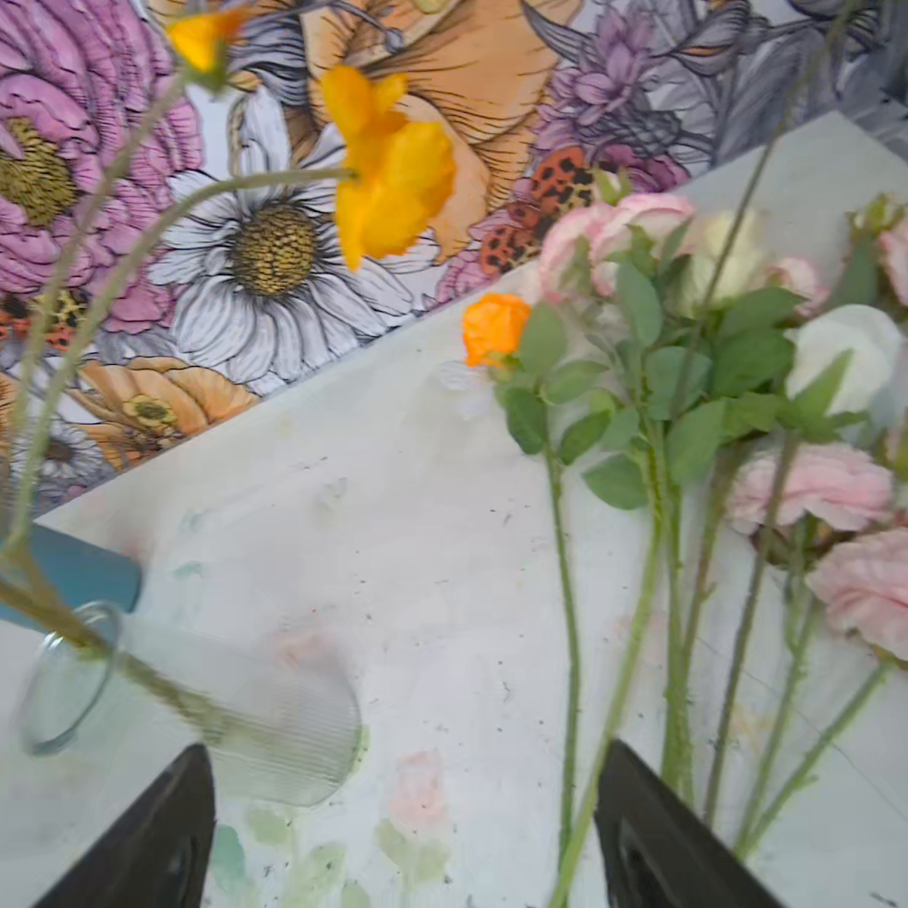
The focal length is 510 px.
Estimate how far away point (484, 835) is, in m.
0.307
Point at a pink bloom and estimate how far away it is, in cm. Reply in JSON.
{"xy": [906, 588], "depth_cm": 22.6}
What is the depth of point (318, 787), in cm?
35.0
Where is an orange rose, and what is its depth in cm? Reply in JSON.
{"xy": [492, 323], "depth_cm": 44.5}
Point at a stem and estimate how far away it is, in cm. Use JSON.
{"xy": [791, 440], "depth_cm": 28.5}
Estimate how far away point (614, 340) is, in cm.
40.2
